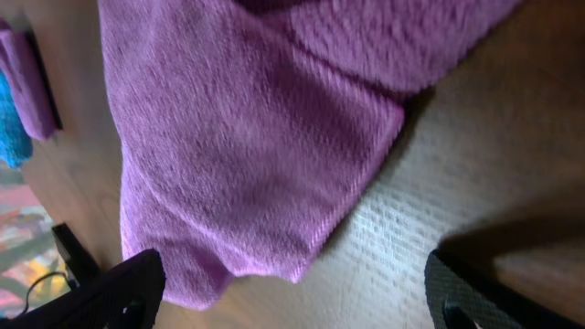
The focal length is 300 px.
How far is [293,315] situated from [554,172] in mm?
129

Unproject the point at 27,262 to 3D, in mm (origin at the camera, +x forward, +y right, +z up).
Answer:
(1083, -966, -368)

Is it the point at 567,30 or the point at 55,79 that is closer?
the point at 567,30

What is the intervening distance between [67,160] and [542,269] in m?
0.475

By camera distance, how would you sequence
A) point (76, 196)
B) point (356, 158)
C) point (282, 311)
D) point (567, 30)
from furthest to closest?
point (76, 196), point (282, 311), point (356, 158), point (567, 30)

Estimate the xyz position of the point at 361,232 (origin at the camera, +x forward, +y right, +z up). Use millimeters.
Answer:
(111, 27, -26)

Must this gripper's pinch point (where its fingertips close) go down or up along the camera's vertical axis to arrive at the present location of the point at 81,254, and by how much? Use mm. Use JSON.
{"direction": "down", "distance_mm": 114}

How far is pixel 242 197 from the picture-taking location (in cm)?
10.2

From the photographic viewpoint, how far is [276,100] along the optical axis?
0.082m

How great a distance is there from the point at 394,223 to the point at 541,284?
0.132 feet

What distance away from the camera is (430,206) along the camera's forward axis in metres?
0.091

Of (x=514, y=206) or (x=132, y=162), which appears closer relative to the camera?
(x=514, y=206)

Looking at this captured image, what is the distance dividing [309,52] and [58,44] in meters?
0.313

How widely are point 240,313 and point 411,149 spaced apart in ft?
0.521

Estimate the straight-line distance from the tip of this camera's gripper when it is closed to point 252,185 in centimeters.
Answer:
3.0

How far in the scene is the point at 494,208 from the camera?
0.080m

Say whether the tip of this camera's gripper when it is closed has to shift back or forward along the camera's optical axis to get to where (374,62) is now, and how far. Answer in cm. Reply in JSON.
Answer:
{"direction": "back", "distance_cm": 2.1}

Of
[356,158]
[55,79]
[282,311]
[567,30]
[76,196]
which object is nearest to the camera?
[567,30]

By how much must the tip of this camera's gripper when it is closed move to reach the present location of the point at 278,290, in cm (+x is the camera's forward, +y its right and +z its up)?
(6.1, -0.6, -3.2)

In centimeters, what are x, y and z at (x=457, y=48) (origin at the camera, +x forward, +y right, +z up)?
(6.9, 3.9, 2.7)

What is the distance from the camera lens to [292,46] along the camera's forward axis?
0.263ft

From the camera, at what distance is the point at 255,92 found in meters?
0.082

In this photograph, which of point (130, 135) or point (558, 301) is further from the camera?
point (130, 135)

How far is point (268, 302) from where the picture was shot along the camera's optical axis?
0.166 meters

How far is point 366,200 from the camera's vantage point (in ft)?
0.346

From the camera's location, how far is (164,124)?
94 millimetres

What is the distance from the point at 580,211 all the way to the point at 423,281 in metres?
0.047
